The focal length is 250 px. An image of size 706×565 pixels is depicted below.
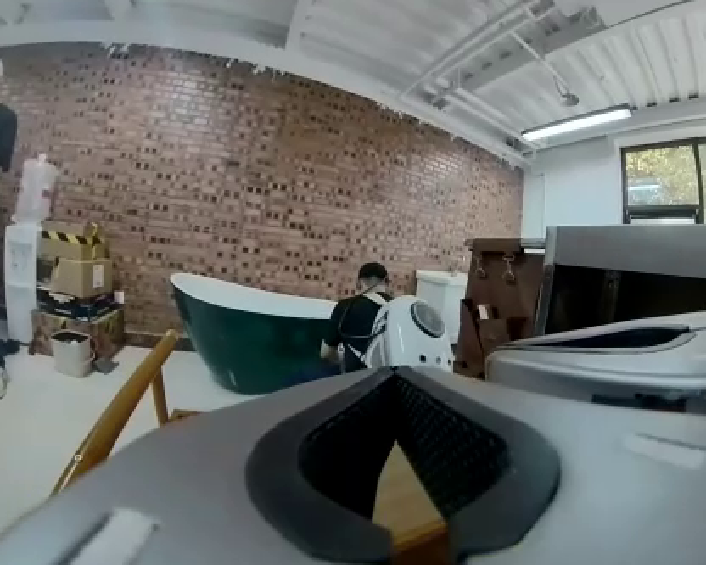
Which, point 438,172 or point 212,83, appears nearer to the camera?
point 212,83

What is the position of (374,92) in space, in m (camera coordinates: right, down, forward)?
(0.166, -1.870, 2.104)

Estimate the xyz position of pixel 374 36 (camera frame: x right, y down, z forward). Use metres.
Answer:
(0.121, -2.166, 1.650)

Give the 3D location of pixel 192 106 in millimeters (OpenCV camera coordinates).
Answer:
(-1347, -1359, 1627)

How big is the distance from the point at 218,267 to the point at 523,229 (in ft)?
12.541

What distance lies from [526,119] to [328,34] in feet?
8.477

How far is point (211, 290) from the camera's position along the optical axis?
1.626 metres

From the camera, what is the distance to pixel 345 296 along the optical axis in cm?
239.7

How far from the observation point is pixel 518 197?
10.309 feet

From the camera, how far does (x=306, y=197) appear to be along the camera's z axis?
210.4cm

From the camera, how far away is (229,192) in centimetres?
188.4

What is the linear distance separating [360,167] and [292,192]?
682 millimetres

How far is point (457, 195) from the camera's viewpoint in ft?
8.821

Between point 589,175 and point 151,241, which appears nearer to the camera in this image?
point 151,241

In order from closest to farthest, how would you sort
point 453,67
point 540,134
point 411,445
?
point 411,445, point 453,67, point 540,134

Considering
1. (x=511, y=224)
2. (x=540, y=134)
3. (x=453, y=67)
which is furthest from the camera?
(x=511, y=224)

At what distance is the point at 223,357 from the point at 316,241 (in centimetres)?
117.8

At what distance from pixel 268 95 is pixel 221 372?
2.159 meters

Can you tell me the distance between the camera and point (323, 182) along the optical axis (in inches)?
83.80

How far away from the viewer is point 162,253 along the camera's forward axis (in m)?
1.786

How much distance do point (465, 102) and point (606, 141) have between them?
1.990 metres

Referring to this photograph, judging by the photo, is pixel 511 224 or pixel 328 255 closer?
pixel 328 255

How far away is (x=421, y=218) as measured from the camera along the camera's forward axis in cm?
255.7
